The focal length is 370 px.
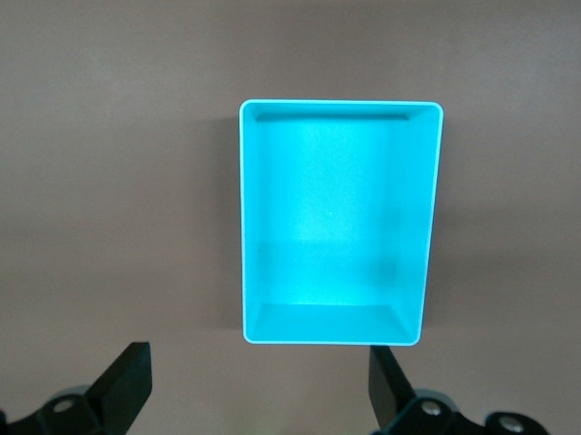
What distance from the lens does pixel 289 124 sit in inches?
20.44

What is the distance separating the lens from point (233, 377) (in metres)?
0.62

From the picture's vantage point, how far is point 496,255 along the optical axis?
562 millimetres

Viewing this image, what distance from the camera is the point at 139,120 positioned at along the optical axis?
0.53m

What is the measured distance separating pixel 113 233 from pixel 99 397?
1.638ft

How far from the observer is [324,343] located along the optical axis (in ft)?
1.62

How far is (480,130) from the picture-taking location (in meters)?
0.52

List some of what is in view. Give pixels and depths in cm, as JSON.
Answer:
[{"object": "bin", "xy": [252, 216], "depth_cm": 51.5}]

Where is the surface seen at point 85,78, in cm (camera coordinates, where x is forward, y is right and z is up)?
(51.3, -28.7, 19.5)

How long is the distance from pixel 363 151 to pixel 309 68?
136mm

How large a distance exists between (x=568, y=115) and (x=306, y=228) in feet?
1.31

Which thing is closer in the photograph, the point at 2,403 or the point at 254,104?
the point at 254,104

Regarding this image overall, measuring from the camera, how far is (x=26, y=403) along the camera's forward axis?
2.078 ft

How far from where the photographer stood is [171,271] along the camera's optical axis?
576 millimetres

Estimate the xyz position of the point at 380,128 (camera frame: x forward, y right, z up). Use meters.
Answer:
(0.519, 0.125, 0.125)

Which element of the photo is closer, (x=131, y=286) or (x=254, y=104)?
(x=254, y=104)

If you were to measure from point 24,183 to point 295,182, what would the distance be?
1.328 ft

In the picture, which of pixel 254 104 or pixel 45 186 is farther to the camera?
pixel 45 186
